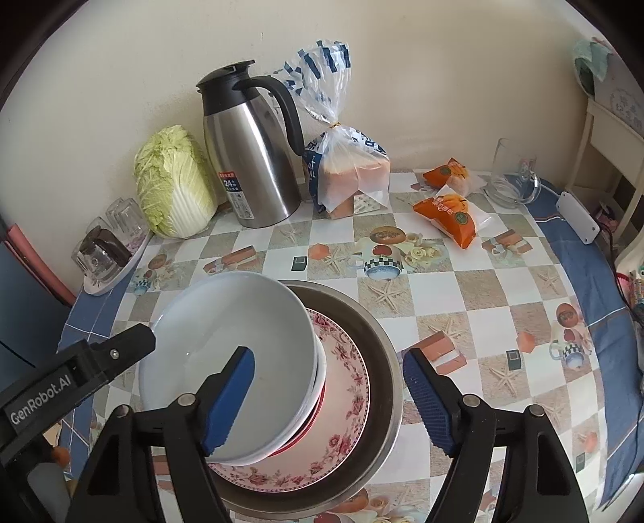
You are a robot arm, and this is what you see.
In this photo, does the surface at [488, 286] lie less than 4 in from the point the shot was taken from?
no
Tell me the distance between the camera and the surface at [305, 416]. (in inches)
Looks like 3.9 in.
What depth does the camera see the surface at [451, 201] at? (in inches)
About 12.5 in.
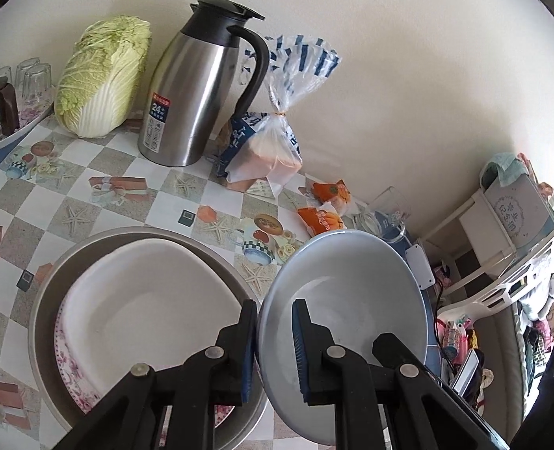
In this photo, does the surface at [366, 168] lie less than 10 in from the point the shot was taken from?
no
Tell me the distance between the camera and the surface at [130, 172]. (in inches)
Looks like 12.6 in.
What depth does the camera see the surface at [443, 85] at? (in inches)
About 14.3 in.
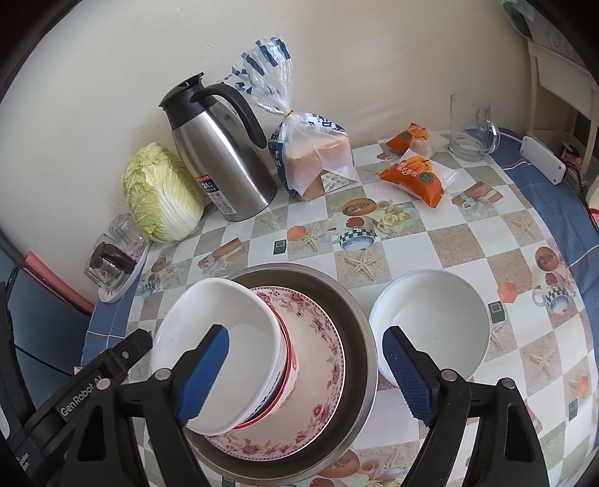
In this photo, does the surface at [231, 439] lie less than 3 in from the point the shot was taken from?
no
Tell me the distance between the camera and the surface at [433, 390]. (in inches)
Looks like 2.4 in.
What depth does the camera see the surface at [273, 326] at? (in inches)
About 5.4 in.
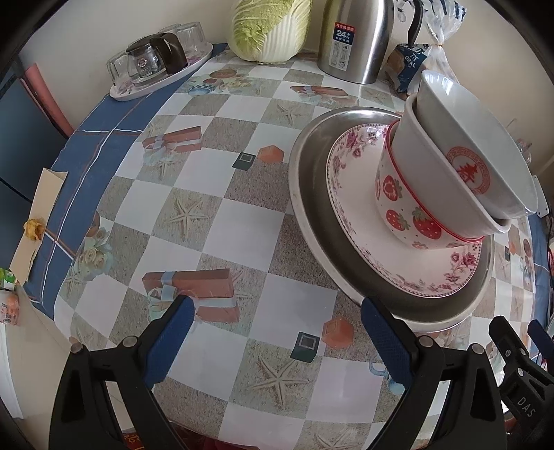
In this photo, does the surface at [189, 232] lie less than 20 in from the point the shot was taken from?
yes
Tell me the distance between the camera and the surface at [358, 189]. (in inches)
Looks like 7.0 in.
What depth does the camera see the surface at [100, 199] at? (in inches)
About 8.5 in.
